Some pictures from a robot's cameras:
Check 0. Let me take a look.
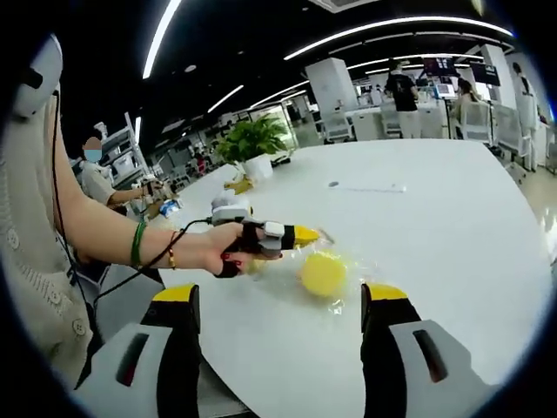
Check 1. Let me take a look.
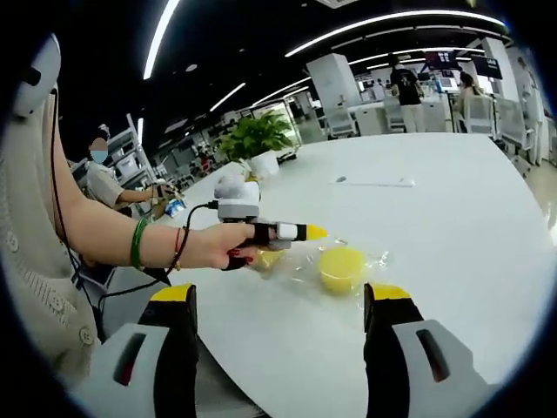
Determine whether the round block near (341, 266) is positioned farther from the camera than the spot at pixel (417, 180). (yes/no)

No.

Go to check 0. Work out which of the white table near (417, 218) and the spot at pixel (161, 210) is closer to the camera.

The white table near (417, 218).

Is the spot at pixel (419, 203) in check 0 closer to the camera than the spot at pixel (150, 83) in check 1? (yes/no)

Yes.

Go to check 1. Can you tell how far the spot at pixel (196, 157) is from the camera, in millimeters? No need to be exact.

Approximately 5358mm.

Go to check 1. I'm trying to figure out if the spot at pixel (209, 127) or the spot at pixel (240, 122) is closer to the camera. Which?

The spot at pixel (240, 122).

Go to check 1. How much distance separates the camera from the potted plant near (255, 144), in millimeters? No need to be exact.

Approximately 822mm.

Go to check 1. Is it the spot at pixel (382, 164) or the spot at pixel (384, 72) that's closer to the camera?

The spot at pixel (382, 164).

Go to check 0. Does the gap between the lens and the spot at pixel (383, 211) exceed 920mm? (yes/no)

No.

